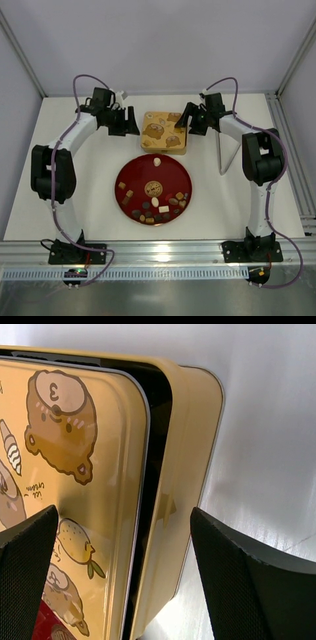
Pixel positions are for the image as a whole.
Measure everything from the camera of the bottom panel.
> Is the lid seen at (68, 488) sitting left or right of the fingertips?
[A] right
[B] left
B
